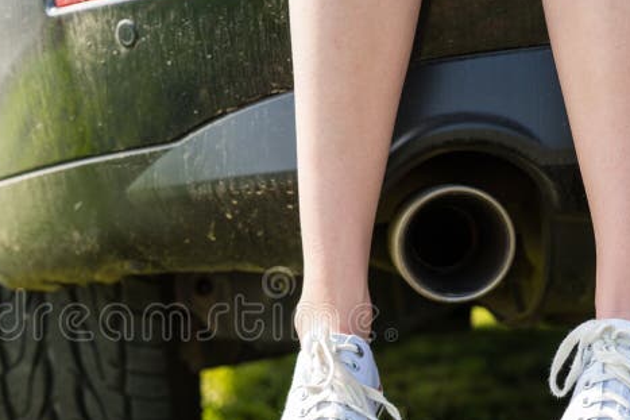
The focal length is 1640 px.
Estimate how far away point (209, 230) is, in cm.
125.0
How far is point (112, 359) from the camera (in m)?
1.433
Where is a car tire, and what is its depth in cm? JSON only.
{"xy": [70, 388], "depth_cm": 144.2}
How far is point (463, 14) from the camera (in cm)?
117.0
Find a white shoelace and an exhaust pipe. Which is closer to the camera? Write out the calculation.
White shoelace: pixel (622, 370), depth ~ 112.7 cm
Exhaust pipe: pixel (452, 243), depth ~ 128.3 cm
Depths: 112.7 < 128.3
Closer to the camera: white shoelace
